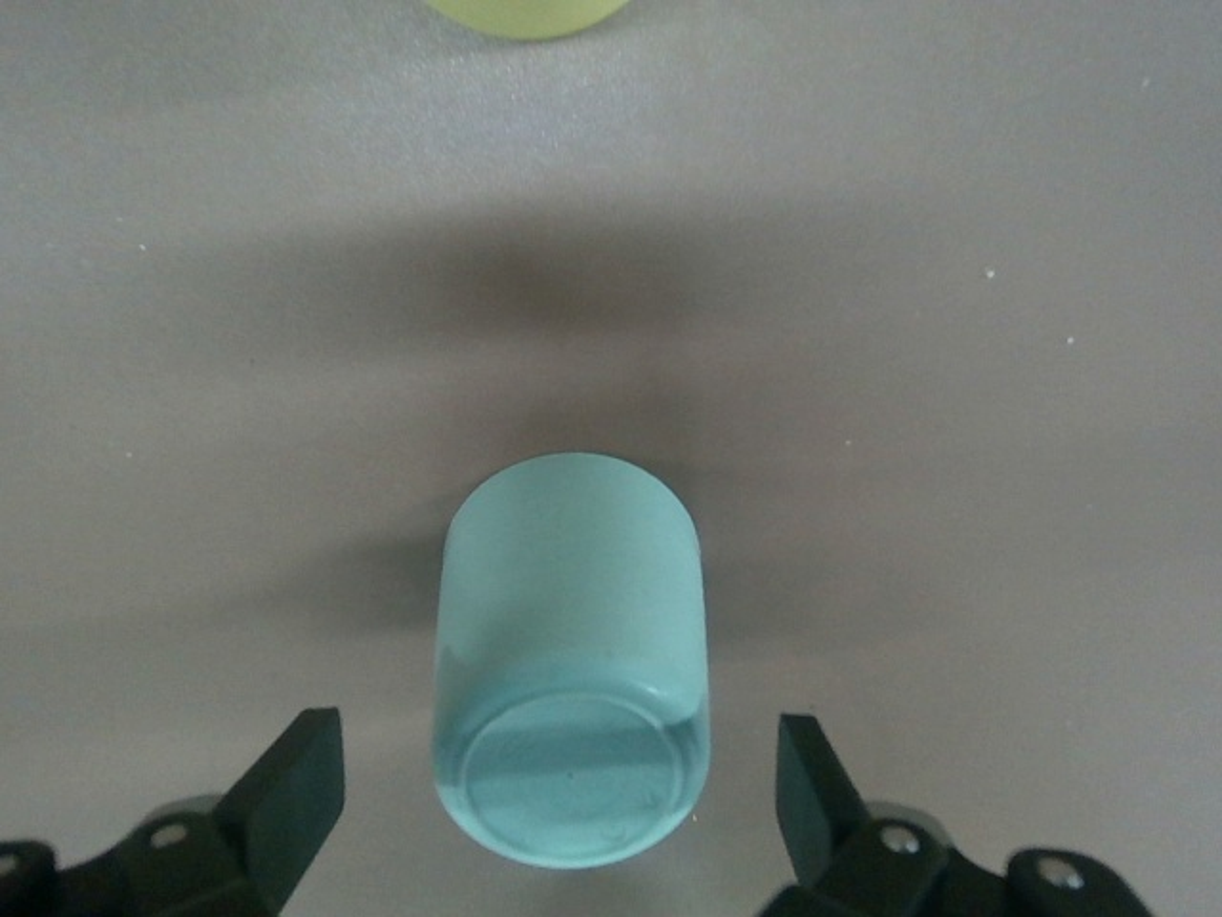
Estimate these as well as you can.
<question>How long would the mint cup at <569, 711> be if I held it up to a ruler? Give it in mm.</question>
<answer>102</answer>
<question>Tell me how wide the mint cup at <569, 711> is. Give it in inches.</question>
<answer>2.3</answer>
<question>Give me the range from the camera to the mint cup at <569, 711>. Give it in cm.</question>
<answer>13.7</answer>
